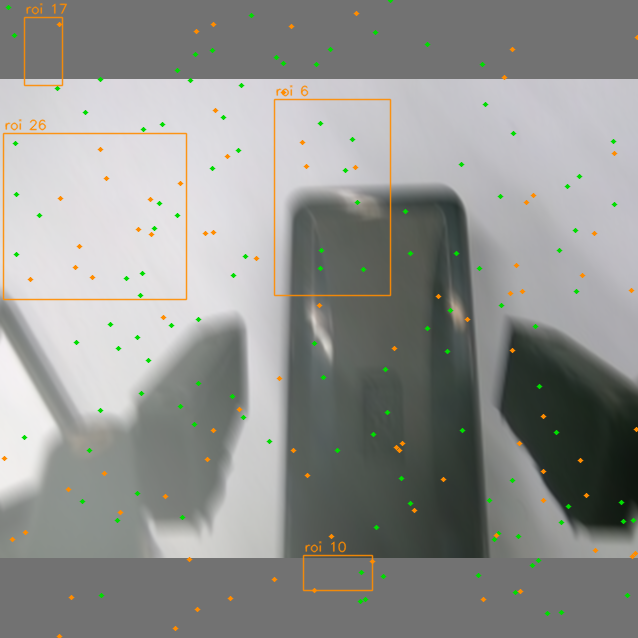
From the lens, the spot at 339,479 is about 4.2 in away.
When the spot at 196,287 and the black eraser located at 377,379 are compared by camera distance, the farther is the spot at 196,287.
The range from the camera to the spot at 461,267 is 4.6 in.
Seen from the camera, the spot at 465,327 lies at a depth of 4.5 in.
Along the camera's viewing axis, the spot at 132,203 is 6.2 in out.
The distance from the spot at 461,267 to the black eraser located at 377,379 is 1.5 in.
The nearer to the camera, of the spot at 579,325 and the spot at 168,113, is the spot at 579,325.
